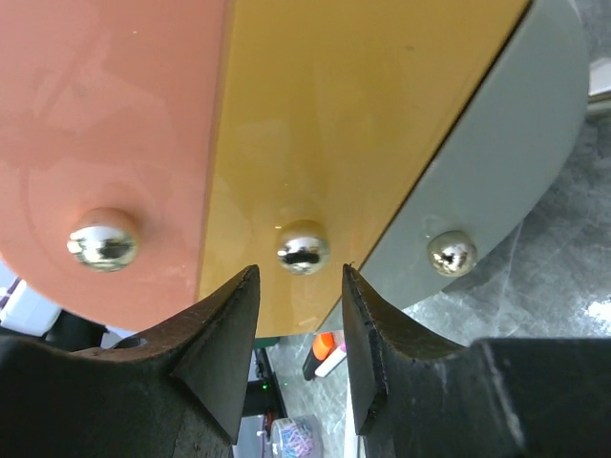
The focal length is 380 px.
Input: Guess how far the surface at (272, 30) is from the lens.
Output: roughly 9.8 cm
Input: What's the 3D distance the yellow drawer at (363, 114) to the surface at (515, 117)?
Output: roughly 5.9 cm
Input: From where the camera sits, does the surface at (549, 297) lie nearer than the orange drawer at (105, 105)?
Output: no
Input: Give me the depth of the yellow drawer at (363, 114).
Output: roughly 12.3 cm
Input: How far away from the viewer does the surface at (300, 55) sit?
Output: roughly 10.5 cm
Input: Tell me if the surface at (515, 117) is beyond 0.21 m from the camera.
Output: no
